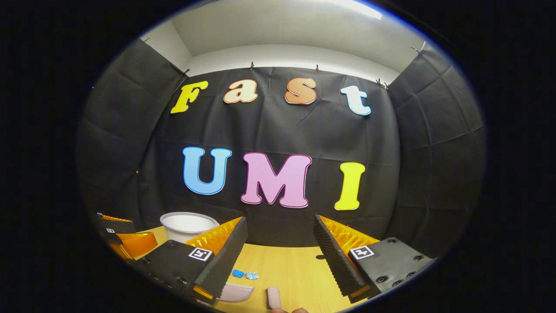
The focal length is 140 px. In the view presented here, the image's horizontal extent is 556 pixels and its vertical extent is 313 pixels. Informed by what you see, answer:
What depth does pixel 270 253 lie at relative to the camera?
1.824ft

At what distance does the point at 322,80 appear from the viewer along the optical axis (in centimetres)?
73.1

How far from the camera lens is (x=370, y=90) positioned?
0.72 meters

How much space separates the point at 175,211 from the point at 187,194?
0.19 meters

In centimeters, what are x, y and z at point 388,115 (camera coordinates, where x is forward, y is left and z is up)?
(68.3, -75.4, 34.4)

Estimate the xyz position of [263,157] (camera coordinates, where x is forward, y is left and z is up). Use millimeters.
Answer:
(652, 75, 15)

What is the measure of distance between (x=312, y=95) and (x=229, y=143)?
21.73 inches

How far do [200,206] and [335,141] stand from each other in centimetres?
81.2

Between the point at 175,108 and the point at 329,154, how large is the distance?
3.307 ft

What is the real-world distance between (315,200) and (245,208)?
349 mm

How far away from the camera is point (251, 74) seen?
72.6 centimetres

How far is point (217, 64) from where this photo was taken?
0.76m

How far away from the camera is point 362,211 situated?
62.1 centimetres

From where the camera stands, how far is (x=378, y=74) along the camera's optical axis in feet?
2.53

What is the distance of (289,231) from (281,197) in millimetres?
222

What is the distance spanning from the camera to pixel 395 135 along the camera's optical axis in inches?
26.07

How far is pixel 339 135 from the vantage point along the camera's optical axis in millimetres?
672

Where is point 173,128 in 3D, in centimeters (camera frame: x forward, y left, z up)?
(65.3, 65.5, 22.5)
